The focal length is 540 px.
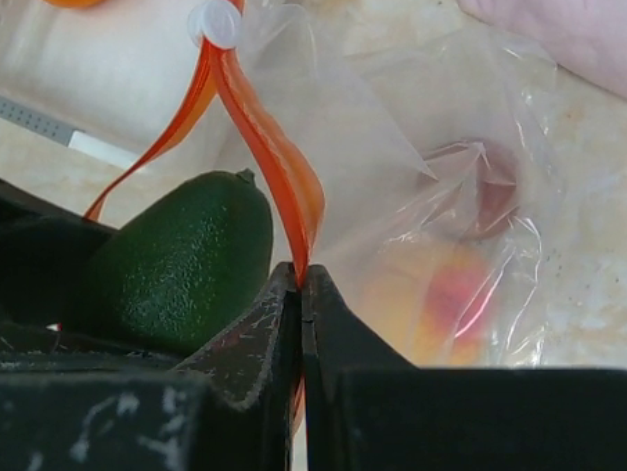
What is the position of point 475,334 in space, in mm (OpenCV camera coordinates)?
(103, 63, 349)

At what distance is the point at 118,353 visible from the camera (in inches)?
5.93

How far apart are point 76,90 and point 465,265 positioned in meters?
0.306

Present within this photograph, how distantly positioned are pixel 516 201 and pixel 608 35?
0.362 feet

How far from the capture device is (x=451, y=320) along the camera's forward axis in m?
0.352

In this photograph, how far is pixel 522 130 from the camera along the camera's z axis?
347 millimetres

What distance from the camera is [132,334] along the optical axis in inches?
6.15

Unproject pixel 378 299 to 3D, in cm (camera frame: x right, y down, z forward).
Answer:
(4.2, 4.1, 35.6)

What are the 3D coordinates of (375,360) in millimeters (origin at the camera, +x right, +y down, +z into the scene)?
(10, 19, 85)

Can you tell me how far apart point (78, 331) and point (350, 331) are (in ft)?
0.336

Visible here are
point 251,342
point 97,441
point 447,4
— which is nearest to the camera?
point 97,441

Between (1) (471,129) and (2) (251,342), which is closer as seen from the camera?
(2) (251,342)

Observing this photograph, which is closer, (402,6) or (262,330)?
(262,330)

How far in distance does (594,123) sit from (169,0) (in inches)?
12.15

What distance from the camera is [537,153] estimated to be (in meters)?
0.346

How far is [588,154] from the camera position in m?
0.345

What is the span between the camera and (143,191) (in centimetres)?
39.1

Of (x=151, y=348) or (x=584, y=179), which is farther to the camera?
(x=584, y=179)

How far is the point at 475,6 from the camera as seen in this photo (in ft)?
1.146

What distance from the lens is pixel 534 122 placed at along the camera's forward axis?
1.141 feet

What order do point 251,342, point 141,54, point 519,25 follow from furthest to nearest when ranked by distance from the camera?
point 141,54 → point 519,25 → point 251,342

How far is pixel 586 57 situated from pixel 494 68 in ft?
0.181

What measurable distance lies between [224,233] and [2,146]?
1.087 feet
